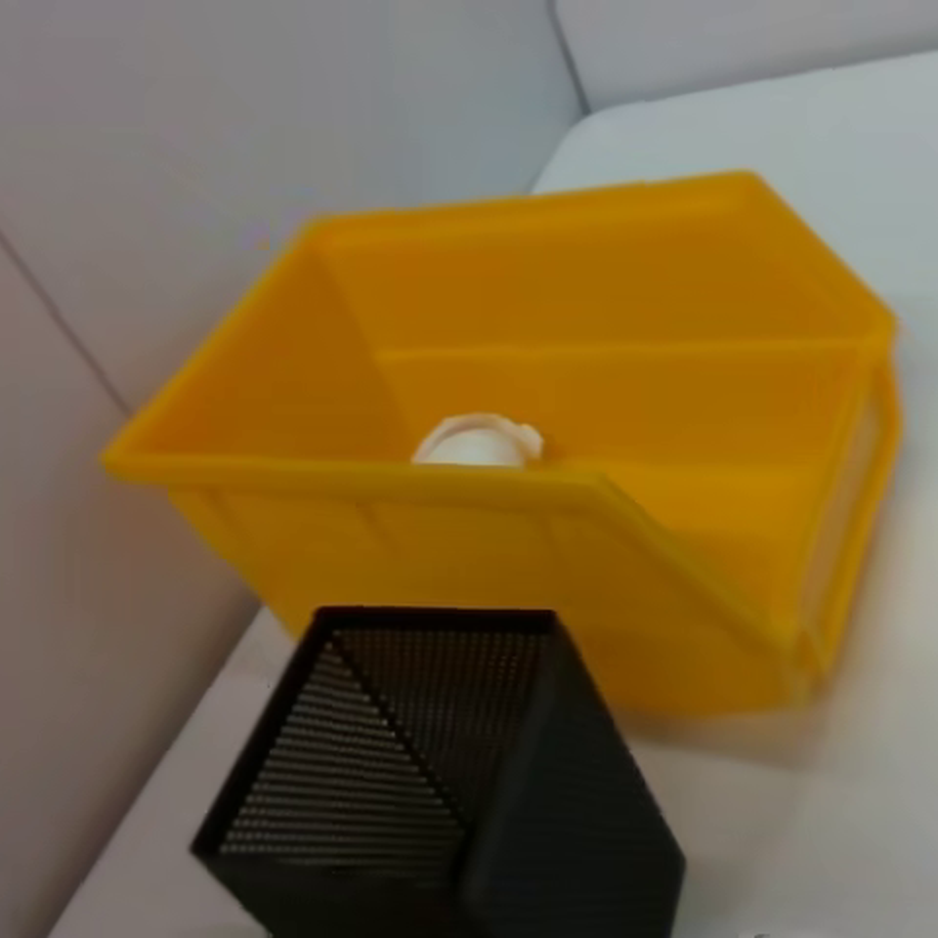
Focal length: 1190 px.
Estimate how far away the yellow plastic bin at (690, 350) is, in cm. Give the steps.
Real span ≈ 23.5 cm
Edge pixels: (213, 334), (884, 485)
Span in pixels = sqrt((884 - 213)^2 + (485 - 334)^2) = 688 px
Distance from the camera = focal length * real span / span in pixels = 1190 * 23.5 / 688 = 40.6 cm
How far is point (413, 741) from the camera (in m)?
0.34
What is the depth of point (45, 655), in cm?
42.4
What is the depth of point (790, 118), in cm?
64.7
